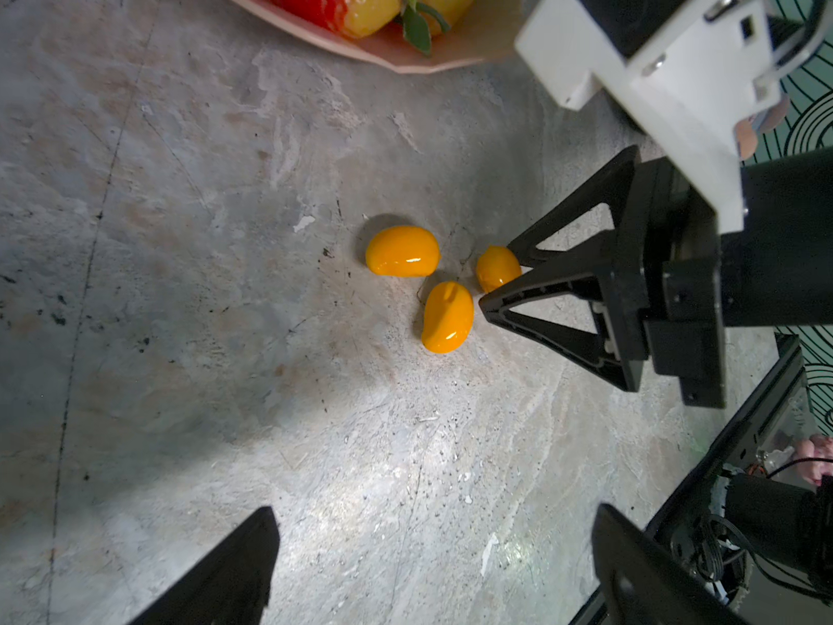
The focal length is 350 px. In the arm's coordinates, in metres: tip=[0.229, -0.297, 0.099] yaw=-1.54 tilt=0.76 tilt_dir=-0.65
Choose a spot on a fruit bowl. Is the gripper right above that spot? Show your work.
Fruit bowl: at (480, 37)
Where the gripper would land: (343, 446)
Gap right in the picture ≈ 0.040 m
Gap up in the picture ≈ 0.173 m
Picture right, in the arm's axes = (cos(yaw), sin(yaw)) = (cos(-1.54), sin(-1.54)) = (0.031, -1.000)
Picture up, in the arm's axes = (-sin(yaw), cos(yaw)) = (1.000, 0.031)
Move = gap right × picture right + gap up × picture up = 0.040 × (0.031, -1.000) + 0.173 × (1.000, 0.031) = (0.174, -0.035) m
New position = tip + move = (0.229, -0.297) + (0.174, -0.035) = (0.403, -0.332) m
Distance to move = √(0.174² + (-0.035)²) = 0.177 m
Lined up (within 0.02 m)? 0.177 ≥ 0.02, so no
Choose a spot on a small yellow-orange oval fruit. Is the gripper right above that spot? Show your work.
Small yellow-orange oval fruit: at (449, 315)
Where the gripper would land: (343, 446)
Gap right in the picture ≈ 0.049 m
Gap up in the picture ≈ 0.061 m
Picture right, in the arm's axes = (cos(yaw), sin(yaw)) = (cos(-1.54), sin(-1.54)) = (0.031, -1.000)
Picture up, in the arm's axes = (-sin(yaw), cos(yaw)) = (1.000, 0.031)
Move = gap right × picture right + gap up × picture up = 0.049 × (0.031, -1.000) + 0.061 × (1.000, 0.031) = (0.063, -0.047) m
New position = tip + move = (0.229, -0.297) + (0.063, -0.047) = (0.292, -0.344) m
Distance to move = √(0.063² + (-0.047)²) = 0.079 m
Lined up (within 0.02 m)? 0.079 ≥ 0.02, so no
